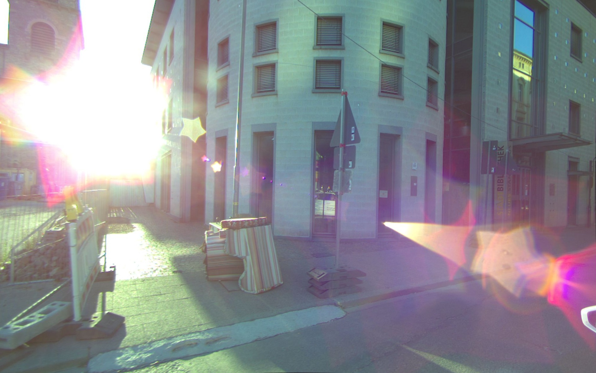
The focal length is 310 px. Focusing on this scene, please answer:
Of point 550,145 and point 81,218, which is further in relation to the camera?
point 550,145

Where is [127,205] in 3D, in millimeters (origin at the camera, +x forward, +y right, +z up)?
(22872, -12910, -1234)

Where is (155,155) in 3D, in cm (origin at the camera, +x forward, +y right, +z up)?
(2083, -985, 217)

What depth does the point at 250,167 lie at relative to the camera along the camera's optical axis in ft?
30.9

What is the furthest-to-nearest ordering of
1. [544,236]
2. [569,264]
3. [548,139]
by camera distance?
[548,139]
[544,236]
[569,264]

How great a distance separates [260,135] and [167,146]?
8.36m

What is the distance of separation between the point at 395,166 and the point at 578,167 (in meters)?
12.5

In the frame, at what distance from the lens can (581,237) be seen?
1066cm

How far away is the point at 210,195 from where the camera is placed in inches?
426

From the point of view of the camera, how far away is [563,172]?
1470 centimetres

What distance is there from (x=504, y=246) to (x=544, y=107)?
8.77 m

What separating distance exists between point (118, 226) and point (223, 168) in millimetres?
4410

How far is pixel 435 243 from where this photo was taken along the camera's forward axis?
8.38 m

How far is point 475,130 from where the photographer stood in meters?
11.1

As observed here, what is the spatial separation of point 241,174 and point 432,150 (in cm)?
646

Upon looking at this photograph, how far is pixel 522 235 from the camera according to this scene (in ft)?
34.8

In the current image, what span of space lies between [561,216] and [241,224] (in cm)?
1682

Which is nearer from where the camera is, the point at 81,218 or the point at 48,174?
the point at 81,218

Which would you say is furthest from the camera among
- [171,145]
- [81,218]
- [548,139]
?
[171,145]

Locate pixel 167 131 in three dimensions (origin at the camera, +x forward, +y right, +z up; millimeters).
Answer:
(16617, -7243, 2998)

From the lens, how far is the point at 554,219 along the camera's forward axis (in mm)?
14207

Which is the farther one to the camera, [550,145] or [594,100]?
[594,100]

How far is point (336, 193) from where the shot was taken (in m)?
4.67
